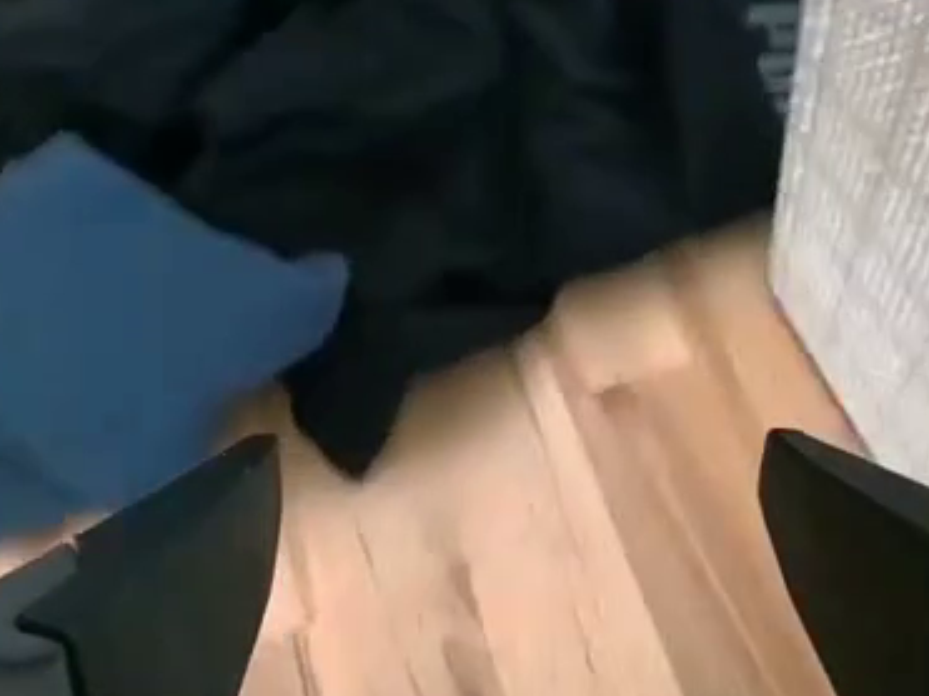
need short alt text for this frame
Dark gripper jaws over a wooden surface with black and blue fabric and a pale textured object at the right.
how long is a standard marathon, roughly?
A marathon is about 42.2 km long.
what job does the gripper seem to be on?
Probably picking up or sorting clothes or cloth
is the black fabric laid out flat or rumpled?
It's rumpled, with loose folds and an uneven edge.
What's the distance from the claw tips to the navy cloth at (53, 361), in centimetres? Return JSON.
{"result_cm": 17.5}
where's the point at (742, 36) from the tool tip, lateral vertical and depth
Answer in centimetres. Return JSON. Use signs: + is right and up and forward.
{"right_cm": 8.1, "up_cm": 5.1, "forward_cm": 19.4}
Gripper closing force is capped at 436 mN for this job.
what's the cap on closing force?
436 mN
